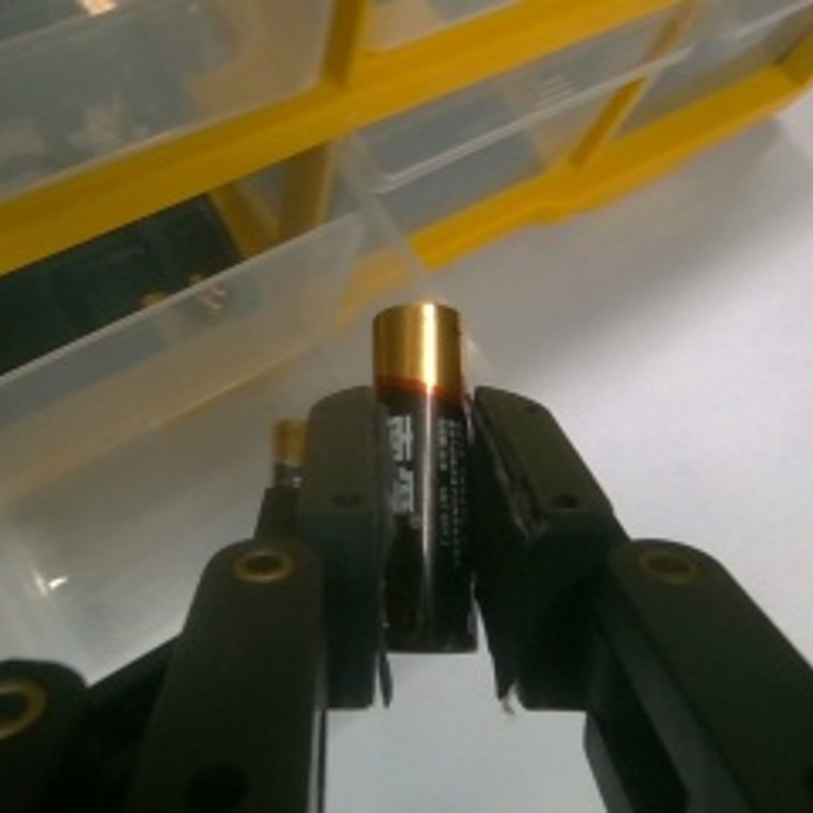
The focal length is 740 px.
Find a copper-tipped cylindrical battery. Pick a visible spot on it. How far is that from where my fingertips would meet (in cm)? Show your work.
Where the fingertips would meet: pixel (419, 448), depth ≈ 11.2 cm
Copper-tipped cylindrical battery: pixel (414, 330), depth ≈ 9.1 cm
Forward = object depth - fingertip depth = 9.1 - 11.2 = -2.1 cm
Right of the fingertips ≈ -0.2 cm
Down from the fingertips ≈ -1.6 cm
Straight-line distance = √(forward² + right² + down²) = √((-2.1)² + (-0.2)² + (-1.6)²) = 2.6 cm
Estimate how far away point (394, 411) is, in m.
0.091
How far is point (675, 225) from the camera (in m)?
0.302
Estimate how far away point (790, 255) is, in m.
0.309
